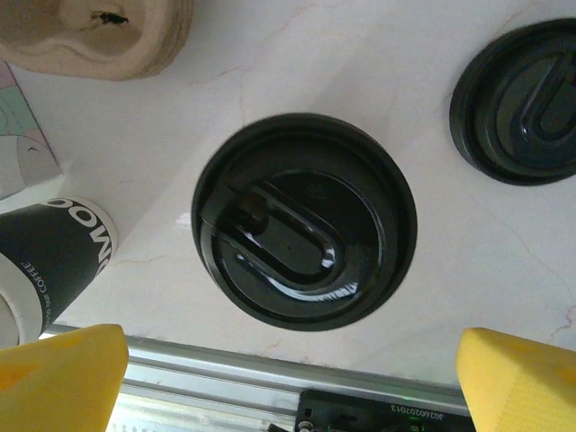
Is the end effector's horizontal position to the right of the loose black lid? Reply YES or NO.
NO
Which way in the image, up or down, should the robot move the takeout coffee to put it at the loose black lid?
up
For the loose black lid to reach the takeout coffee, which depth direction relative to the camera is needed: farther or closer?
closer
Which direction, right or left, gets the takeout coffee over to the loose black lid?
right
